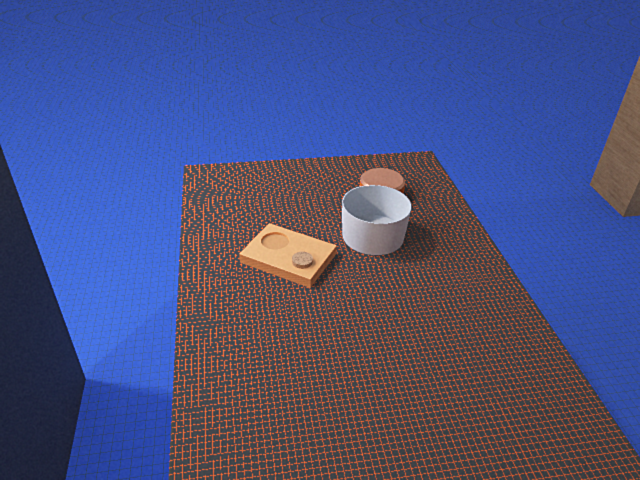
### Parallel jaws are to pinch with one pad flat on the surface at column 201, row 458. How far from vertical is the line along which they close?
0°

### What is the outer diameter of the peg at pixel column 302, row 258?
1.3 in

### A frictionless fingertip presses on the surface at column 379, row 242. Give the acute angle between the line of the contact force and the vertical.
86°

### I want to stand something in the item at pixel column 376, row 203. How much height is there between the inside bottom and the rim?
2.3 in

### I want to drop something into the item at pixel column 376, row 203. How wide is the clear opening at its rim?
4.4 in

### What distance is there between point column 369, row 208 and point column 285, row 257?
7.9 in

